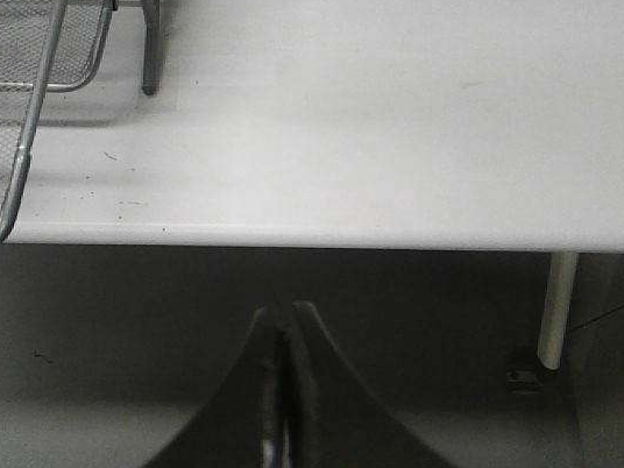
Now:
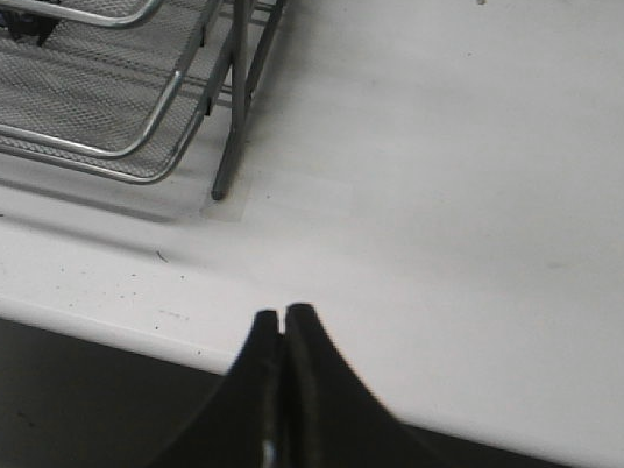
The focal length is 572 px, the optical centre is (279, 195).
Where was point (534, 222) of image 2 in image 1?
[443, 52]
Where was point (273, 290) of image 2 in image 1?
[219, 163]
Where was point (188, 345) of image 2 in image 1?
[151, 225]
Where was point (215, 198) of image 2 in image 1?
[148, 93]
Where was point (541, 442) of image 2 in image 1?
[470, 234]
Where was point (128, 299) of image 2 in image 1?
[88, 199]
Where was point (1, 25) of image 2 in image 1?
out of view
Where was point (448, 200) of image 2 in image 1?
[363, 49]
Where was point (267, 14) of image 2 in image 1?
out of view
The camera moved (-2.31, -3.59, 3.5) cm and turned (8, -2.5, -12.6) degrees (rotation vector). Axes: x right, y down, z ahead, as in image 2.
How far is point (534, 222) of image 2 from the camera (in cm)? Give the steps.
In image 1: (443, 52)
Lens distortion: small
Corrected for the turn = (443, 52) rotated by (-8, 2.5, 12.6) degrees = (485, 174)
Shift in x = 485 − 534 = -49 px
Pixels from centre = 485 − 279 = 206 px
Depth = (focal length × move right − pixels from centre × move ahead) ÷ shift = (572 × (-2.31) − 206 × 3.5) ÷ (-49) = (-1321.32 − 721) ÷ (-49) = -2042.32 ÷ (-49) = 41.7 cm
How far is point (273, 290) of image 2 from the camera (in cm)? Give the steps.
In image 1: (219, 163)
Lens distortion: small
Corrected for the turn = (219, 163) rotated by (-8, 2.5, 12.6) degrees = (244, 233)
Shift in y = 233 − 290 = -57 px
Pixels from centre = 233 − 195 = 38 px
Depth = (focal length × move down − pixels from centre × move ahead) ÷ shift = (572 × (-3.59) − 38 × 3.5) ÷ (-57) = (-2053.48 − 133) ÷ (-57) = -2186.48 ÷ (-57) = 38.4 cm
